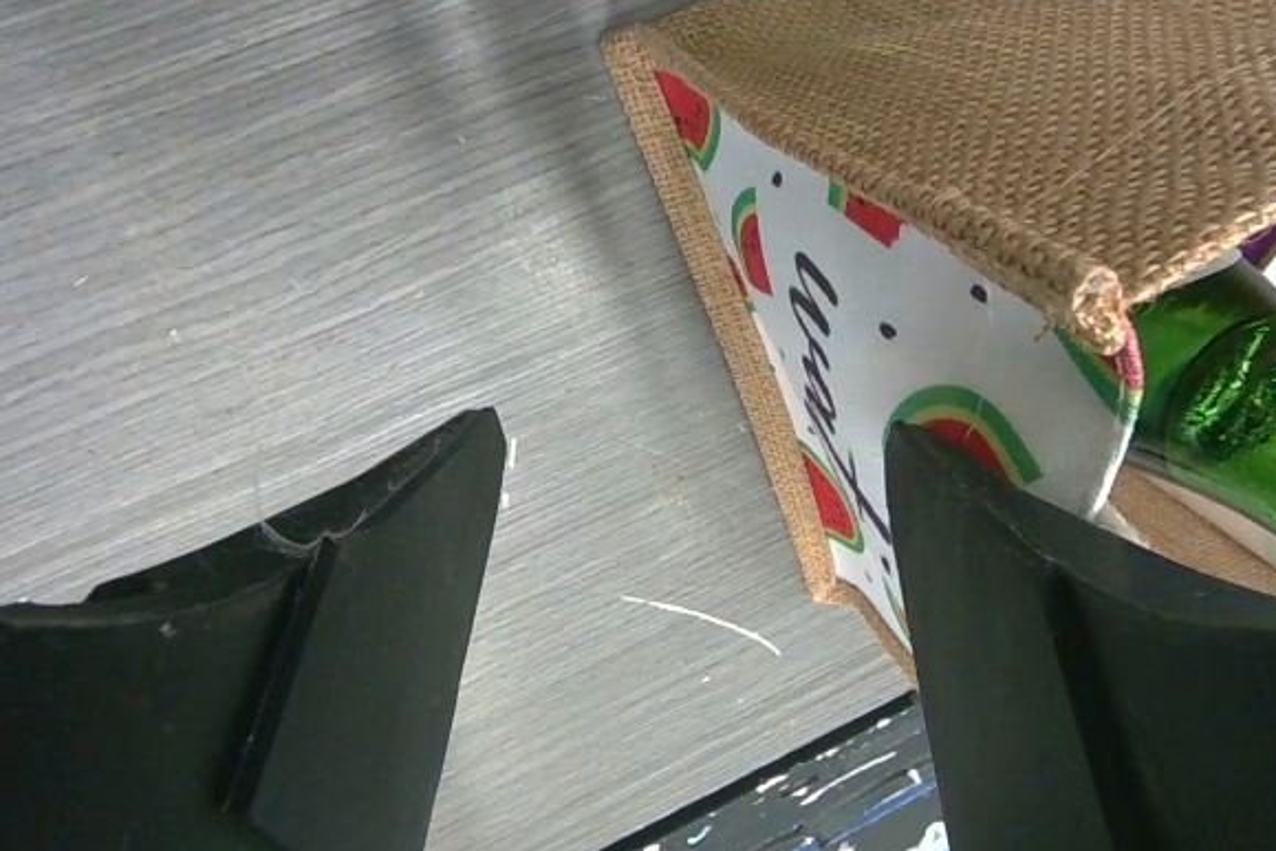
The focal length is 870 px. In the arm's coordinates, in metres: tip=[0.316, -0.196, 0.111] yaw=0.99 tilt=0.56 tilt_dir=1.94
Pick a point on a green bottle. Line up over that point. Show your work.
Green bottle: at (1266, 415)
Going straight down, the gripper lands at: (568, 247)
Gap right in the image ≈ 0.058 m
Gap up in the image ≈ 0.023 m (as if seen from straight overhead; perspective puts the point's pixel below the landing spot)
Image right, in the arm's axes = (cos(yaw), sin(yaw)) = (cos(0.99), sin(0.99)) = (0.549, 0.836)
Image up, in the arm's axes = (-sin(yaw), cos(yaw)) = (-0.836, 0.549)
Move = gap right × image right + gap up × image up = 0.058 × (0.549, 0.836) + 0.023 × (-0.836, 0.549) = (0.013, 0.061) m
Target = tip + move = (0.316, -0.196) + (0.013, 0.061) = (0.329, -0.135) m
Distance to move = √(0.013² + 0.061²) = 0.062 m
Already lined up (within 0.02 m)? 0.062 ≥ 0.02, so no
